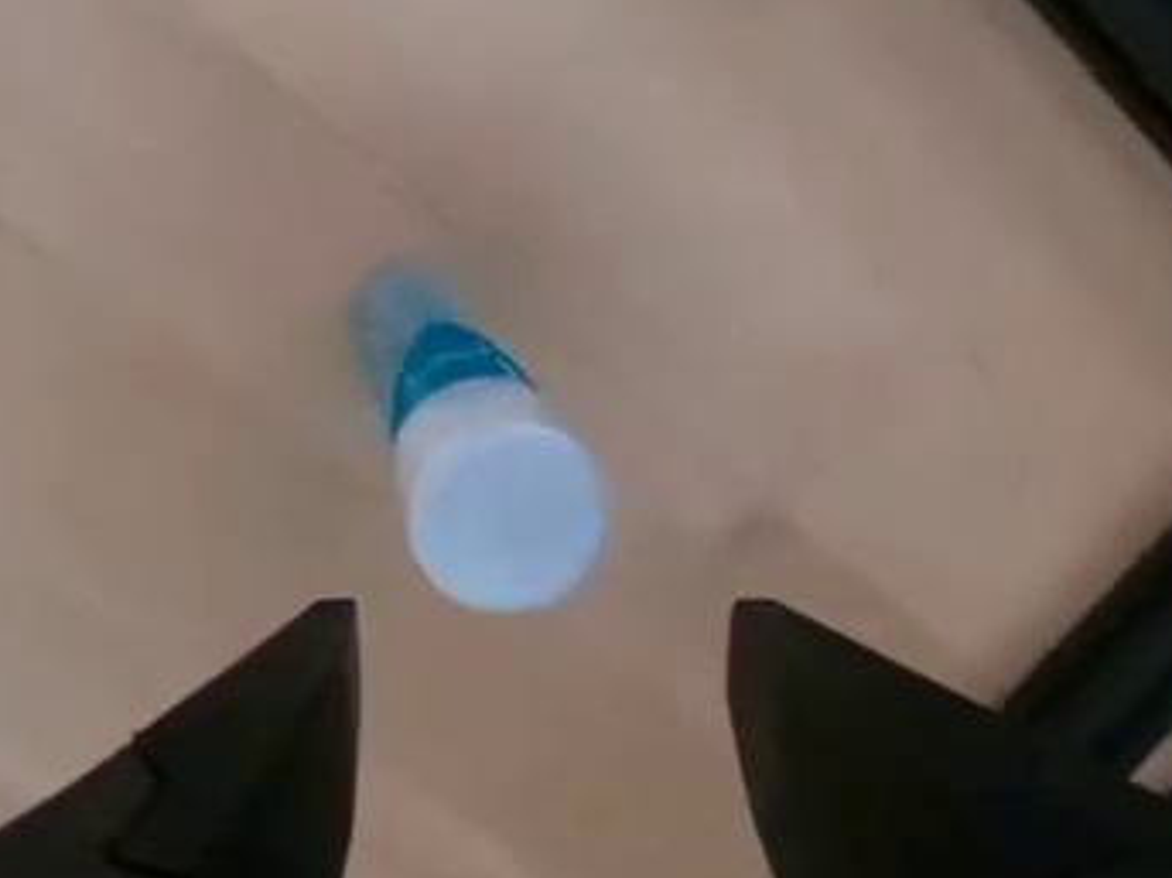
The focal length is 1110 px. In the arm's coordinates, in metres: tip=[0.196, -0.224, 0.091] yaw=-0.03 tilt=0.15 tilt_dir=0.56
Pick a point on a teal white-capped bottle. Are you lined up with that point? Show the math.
Teal white-capped bottle: at (500, 479)
Where the gripper would land: (530, 586)
Gap right in the picture ≈ -0.003 m
Gap up in the picture ≈ 0.013 m
Picture right, in the arm's axes = (cos(yaw), sin(yaw)) = (cos(-0.03), sin(-0.03)) = (1.000, -0.030)
Picture up, in the arm's axes = (-sin(yaw), cos(yaw)) = (0.030, 1.000)
Move = gap right · picture right + gap up · picture up = -0.003 · (1.000, -0.030) + 0.013 · (0.030, 1.000) = (-0.003, 0.013) m
Target = tip + move = (0.196, -0.224) + (-0.003, 0.013) = (0.193, -0.211) m
Length of the move = √((-0.003)² + 0.013²) = 0.013 m
Lined up (within 0.02 m)? 0.013 < 0.02, so yes
